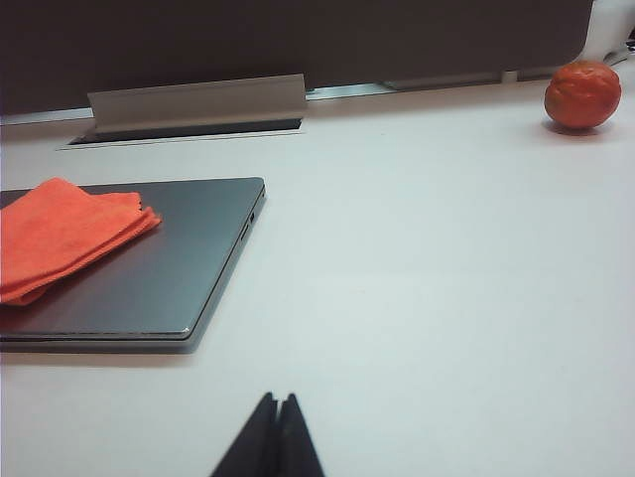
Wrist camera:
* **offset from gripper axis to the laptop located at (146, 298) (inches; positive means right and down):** (-4.9, 5.1)
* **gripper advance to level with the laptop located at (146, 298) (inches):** 7.6
